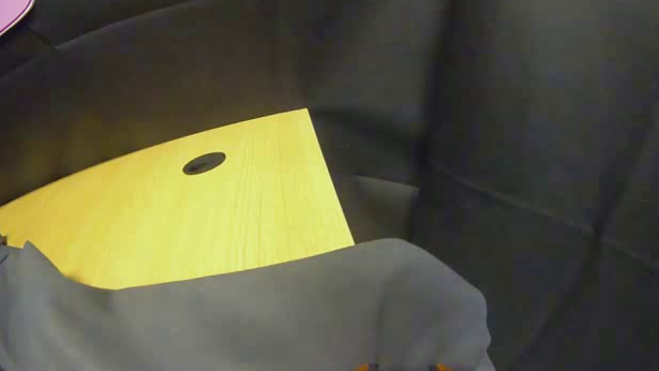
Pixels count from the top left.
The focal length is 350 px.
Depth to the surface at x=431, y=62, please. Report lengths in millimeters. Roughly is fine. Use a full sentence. Judging by eye, the surface at x=431, y=62 is 420mm from the camera.
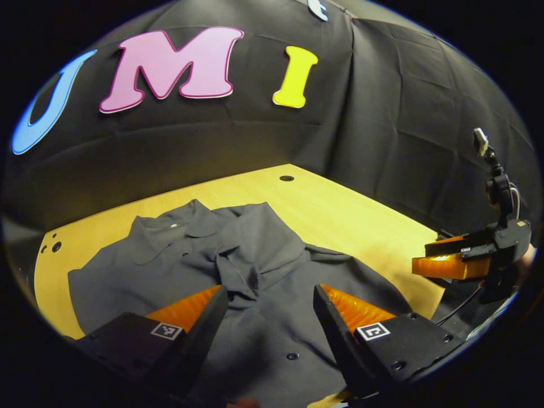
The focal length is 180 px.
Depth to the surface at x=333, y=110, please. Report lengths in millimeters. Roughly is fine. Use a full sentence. Judging by eye, the surface at x=333, y=110 is 639mm from the camera.
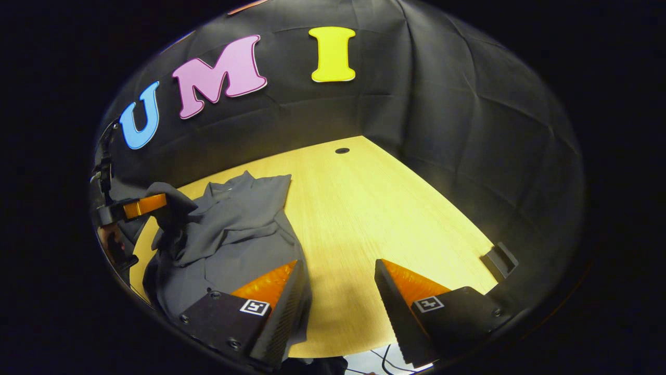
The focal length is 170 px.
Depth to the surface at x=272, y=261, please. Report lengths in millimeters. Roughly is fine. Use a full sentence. Judging by eye, the surface at x=272, y=261 is 250mm from the camera.
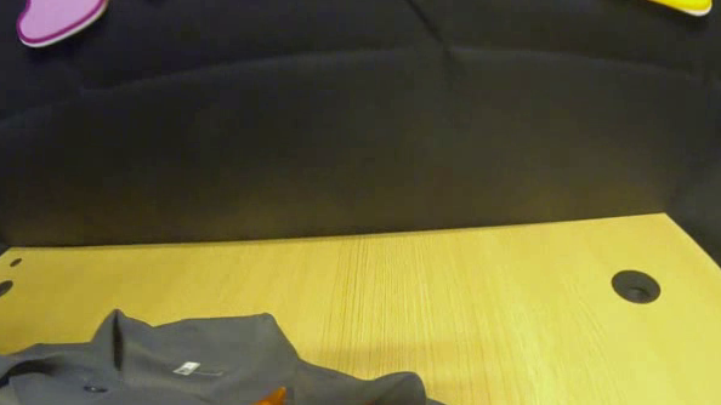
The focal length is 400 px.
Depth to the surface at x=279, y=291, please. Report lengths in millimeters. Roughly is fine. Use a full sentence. Judging by eye, the surface at x=279, y=291 is 384mm from the camera.
